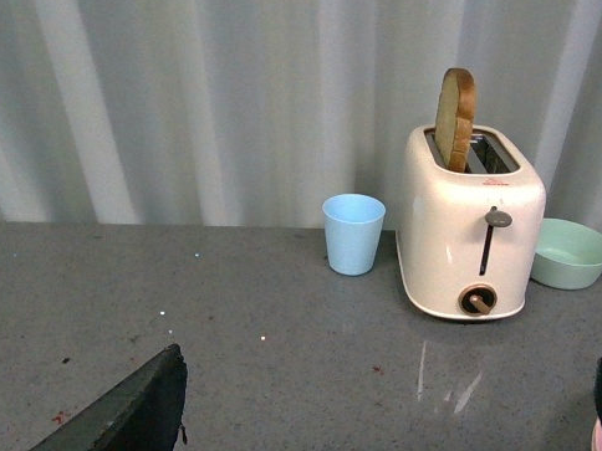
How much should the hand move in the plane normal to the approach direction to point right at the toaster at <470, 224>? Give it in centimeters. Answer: right by 11.5 cm and down by 14.2 cm
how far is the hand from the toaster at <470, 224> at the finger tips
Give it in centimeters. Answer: 40.0 cm
